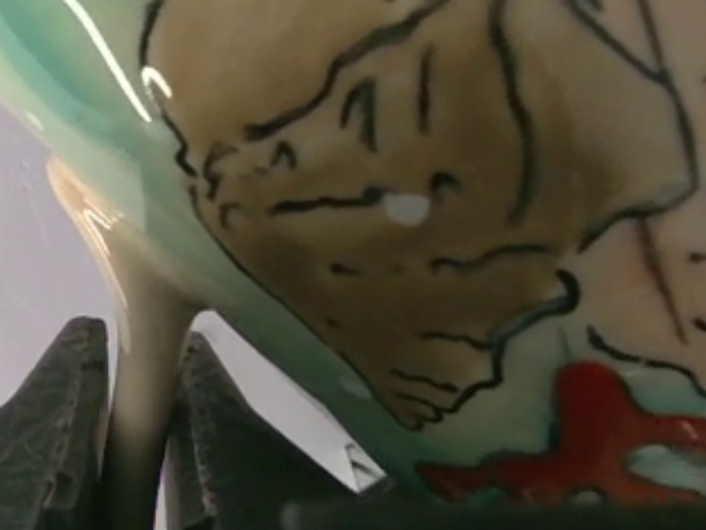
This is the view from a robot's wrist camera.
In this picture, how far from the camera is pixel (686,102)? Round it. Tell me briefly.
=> Measured from the camera, pixel (686,102) is 11 centimeters away.
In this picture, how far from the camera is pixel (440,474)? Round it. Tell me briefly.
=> Measured from the camera, pixel (440,474) is 12 centimeters away.
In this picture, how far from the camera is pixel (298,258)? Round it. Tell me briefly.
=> Measured from the camera, pixel (298,258) is 11 centimeters away.
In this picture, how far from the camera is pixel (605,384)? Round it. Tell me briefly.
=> Measured from the camera, pixel (605,384) is 12 centimeters away.
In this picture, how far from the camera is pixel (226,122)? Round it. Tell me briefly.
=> Measured from the camera, pixel (226,122) is 11 centimeters away.
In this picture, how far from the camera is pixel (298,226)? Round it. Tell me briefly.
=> Measured from the camera, pixel (298,226) is 11 centimeters away.
